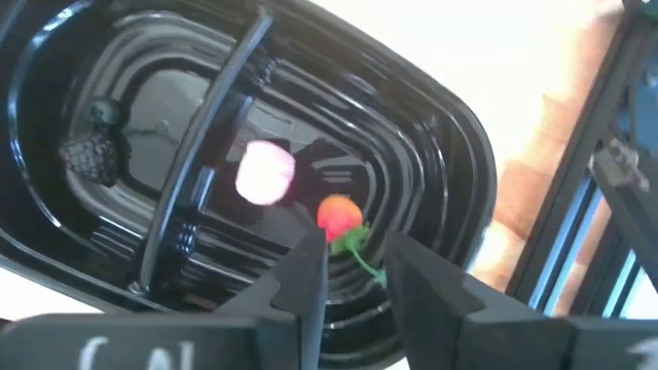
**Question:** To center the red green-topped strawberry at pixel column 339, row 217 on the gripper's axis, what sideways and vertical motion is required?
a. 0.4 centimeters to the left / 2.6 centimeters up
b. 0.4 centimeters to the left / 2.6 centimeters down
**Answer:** b.

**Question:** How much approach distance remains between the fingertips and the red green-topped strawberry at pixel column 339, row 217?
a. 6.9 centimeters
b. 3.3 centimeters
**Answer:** a.

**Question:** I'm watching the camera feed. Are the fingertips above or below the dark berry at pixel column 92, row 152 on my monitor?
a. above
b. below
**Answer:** b.

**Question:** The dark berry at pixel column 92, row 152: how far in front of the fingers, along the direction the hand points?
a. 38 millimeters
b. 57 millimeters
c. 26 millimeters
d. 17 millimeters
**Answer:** b.

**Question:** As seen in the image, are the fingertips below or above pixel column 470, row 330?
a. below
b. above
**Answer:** b.

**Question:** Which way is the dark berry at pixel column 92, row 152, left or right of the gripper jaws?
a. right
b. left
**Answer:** b.

